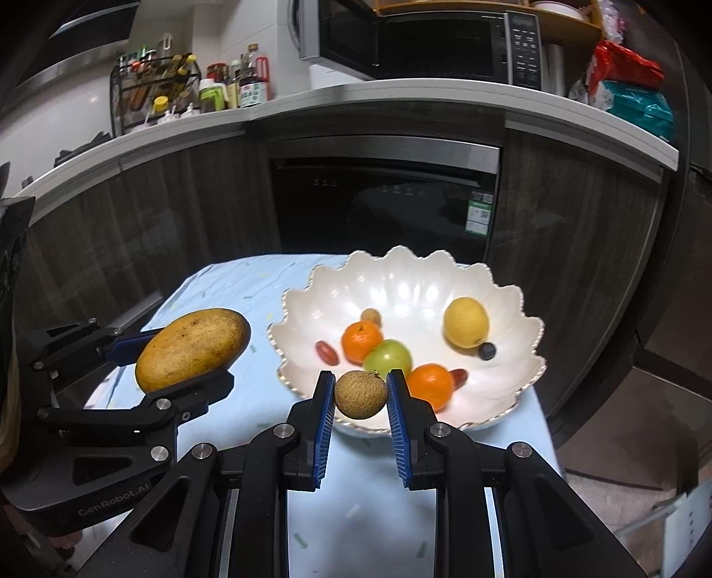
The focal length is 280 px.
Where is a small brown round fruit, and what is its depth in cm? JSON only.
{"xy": [359, 392], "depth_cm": 10.6}
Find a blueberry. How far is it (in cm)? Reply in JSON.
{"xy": [485, 350], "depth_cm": 28.5}
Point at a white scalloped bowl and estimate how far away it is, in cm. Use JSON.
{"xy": [411, 290], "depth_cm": 37.5}
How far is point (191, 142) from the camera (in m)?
0.476
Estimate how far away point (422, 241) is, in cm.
56.2
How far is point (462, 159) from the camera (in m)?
0.416
